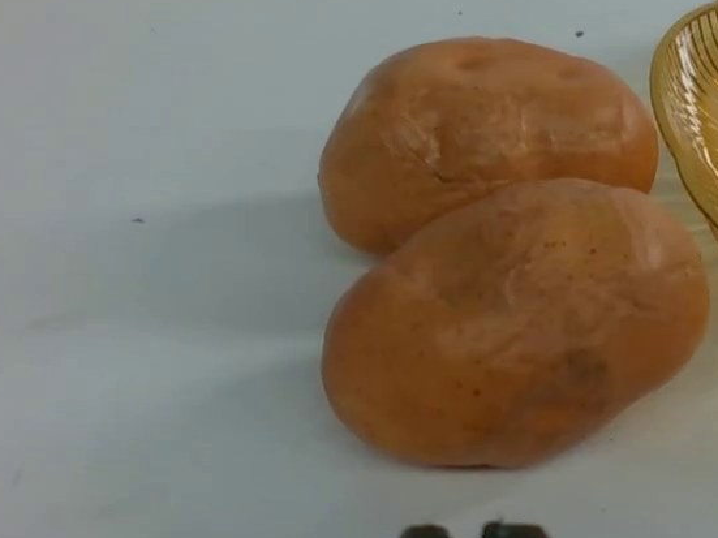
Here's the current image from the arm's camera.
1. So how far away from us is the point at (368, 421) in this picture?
10.6 in
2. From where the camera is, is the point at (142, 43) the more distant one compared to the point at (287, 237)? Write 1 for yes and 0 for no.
1
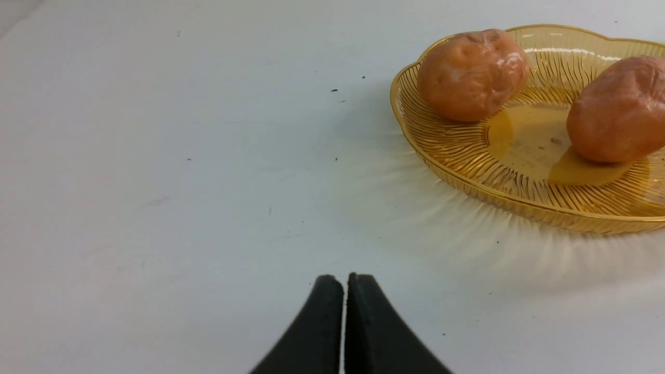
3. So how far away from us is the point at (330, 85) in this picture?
17.5 in
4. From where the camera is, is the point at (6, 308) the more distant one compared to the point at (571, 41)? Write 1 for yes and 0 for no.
0
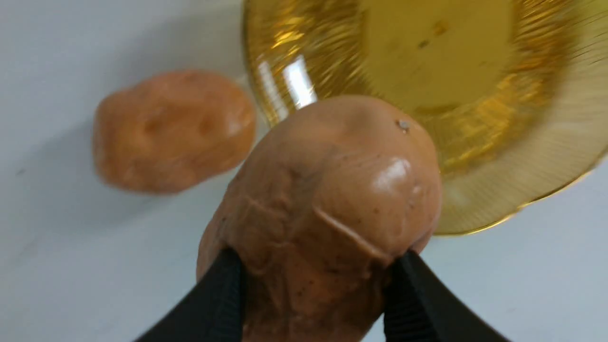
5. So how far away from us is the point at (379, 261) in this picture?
3.9 in
